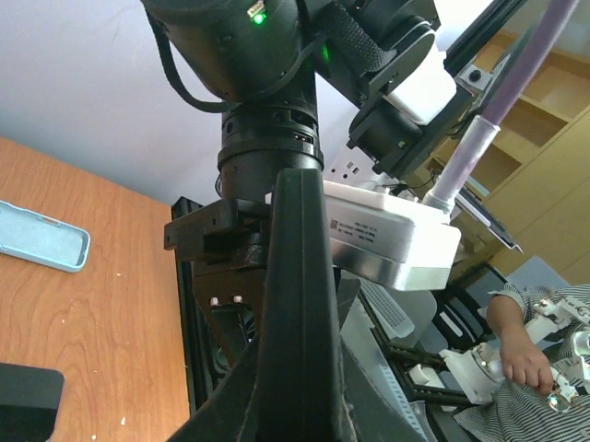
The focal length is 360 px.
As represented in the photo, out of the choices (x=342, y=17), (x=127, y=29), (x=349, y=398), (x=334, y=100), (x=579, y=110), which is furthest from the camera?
(x=579, y=110)

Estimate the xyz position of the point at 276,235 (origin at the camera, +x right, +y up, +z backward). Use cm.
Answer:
(-0.3, -0.3, -7.6)

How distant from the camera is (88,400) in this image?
364 mm

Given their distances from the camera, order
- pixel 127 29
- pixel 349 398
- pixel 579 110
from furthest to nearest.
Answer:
pixel 579 110 > pixel 127 29 > pixel 349 398

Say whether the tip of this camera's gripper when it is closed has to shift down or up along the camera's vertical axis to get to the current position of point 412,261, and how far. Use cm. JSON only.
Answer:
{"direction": "up", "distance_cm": 2.2}

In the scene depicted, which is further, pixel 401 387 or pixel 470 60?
pixel 401 387

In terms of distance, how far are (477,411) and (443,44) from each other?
948 mm

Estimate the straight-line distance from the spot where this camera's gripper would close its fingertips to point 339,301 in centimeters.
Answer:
9.2

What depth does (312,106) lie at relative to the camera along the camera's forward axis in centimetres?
20.4

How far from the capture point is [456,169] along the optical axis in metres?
0.146

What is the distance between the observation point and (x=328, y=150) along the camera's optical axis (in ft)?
2.697

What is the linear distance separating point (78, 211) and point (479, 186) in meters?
3.730

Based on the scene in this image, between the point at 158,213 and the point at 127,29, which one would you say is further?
the point at 158,213

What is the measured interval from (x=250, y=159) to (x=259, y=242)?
5.1 centimetres

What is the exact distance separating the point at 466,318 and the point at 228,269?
3287mm

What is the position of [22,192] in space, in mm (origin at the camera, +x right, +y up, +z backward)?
(-379, 41, -501)

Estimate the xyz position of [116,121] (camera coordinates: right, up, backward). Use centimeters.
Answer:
(-31.1, 17.9, -63.5)

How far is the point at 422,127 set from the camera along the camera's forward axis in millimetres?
422

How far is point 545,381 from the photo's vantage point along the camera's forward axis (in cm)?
82.8

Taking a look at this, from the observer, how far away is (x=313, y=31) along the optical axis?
0.182m

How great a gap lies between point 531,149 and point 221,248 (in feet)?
13.046

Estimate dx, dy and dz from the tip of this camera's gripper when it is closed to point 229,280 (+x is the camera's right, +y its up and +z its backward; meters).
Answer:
(-0.030, 0.008, -0.071)

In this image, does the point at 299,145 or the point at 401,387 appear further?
the point at 401,387

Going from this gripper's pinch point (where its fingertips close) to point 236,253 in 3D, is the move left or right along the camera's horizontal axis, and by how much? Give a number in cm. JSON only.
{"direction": "left", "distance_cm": 2.6}

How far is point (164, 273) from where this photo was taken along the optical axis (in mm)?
576

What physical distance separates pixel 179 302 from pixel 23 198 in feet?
0.853

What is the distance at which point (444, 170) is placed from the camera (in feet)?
0.493
